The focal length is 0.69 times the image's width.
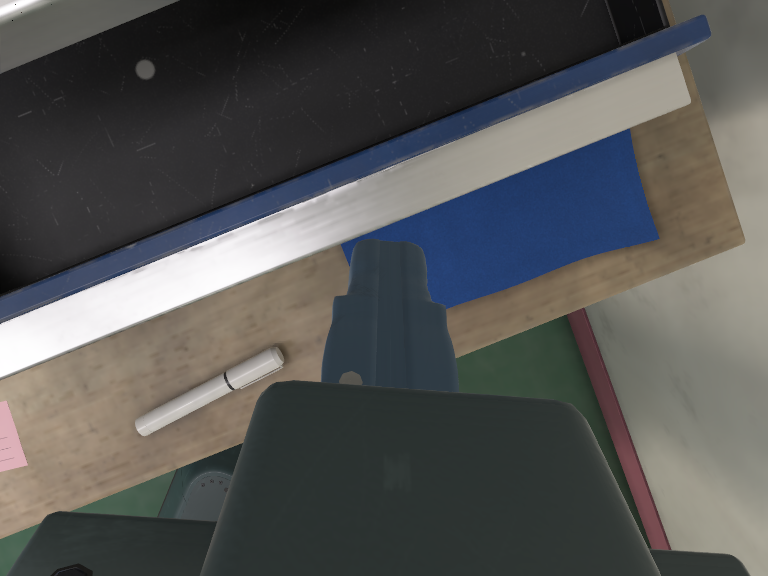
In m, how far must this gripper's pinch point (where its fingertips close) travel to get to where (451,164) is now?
0.195

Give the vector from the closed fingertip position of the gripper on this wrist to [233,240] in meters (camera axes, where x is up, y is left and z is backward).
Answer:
(0.023, 0.098, -0.178)

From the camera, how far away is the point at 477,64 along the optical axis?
41.0 centimetres

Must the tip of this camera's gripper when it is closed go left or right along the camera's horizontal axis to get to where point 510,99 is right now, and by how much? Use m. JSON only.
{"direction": "right", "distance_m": 0.079}

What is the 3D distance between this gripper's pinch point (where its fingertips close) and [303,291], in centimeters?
30.0

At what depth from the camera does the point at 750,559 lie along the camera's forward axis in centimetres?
92.7

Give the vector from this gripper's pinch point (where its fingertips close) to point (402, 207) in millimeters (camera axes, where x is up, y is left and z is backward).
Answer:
(45, -11, -178)

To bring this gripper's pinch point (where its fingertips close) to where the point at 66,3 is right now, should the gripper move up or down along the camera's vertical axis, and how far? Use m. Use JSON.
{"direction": "up", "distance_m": 0.065}

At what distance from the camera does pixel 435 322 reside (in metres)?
0.123

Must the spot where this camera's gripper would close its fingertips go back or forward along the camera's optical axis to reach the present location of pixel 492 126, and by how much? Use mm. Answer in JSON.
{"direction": "forward", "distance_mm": 175}

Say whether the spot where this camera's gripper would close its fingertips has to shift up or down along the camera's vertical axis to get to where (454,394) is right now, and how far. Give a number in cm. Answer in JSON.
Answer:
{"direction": "down", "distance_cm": 1.7}

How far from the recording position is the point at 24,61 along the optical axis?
154 mm

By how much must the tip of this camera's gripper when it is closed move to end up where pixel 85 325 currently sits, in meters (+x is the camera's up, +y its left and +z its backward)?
(-0.032, 0.196, -0.181)

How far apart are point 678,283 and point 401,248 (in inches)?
30.75

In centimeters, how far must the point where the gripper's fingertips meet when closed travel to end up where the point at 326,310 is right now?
29.9

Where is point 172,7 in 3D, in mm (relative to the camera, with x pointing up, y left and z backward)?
(210, 158, -400)

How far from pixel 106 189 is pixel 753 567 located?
3.760 ft

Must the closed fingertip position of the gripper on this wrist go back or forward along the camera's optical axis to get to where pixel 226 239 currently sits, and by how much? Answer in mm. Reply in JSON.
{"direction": "forward", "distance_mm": 177}

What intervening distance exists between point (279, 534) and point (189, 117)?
0.425m

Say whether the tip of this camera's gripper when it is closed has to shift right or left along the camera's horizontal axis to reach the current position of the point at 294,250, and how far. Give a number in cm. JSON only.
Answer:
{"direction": "left", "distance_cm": 5.9}
